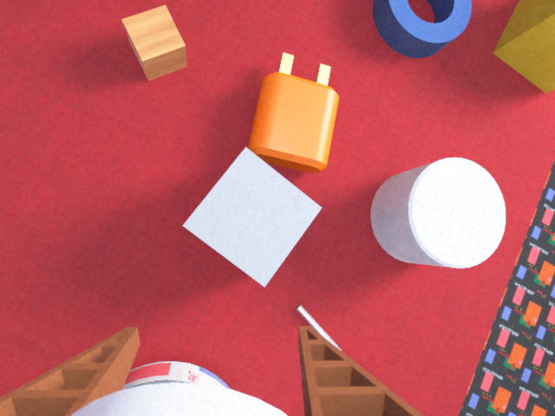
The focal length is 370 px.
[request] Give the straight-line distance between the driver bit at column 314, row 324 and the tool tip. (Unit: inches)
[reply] 3.7 inches.
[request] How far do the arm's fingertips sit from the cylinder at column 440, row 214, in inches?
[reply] 4.8 inches.
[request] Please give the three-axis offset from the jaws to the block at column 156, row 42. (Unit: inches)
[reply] 1.5 inches to the left, 3.8 inches up, 3.8 inches forward.
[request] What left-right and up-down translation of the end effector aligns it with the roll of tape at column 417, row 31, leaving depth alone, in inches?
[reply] 4.1 inches to the right, 4.1 inches up.
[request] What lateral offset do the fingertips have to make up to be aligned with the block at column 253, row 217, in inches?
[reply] 0.4 inches to the right.
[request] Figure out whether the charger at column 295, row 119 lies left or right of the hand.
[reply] Right.
